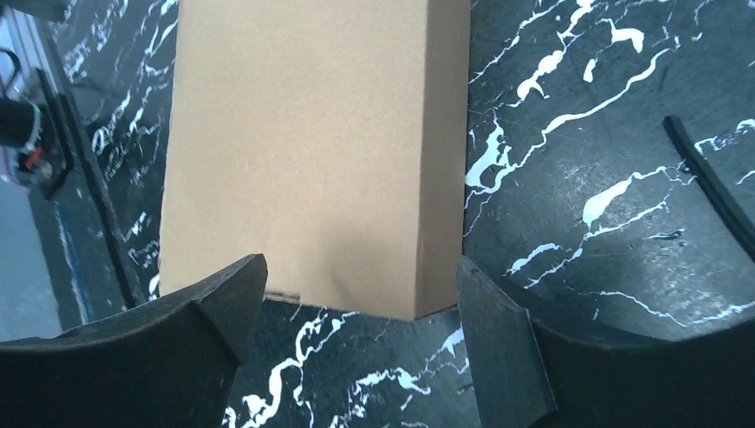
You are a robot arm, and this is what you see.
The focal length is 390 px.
Question: Seen from the wrist camera, if the thin black strip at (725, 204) were carried over to a box held by the gripper, which way would the thin black strip move, right or left? Format: JSON
Answer: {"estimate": "left"}

Question: From the camera's view, to sweep the thin black strip away from the gripper, do you sweep to the left? Format: JSON
Answer: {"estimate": "no"}

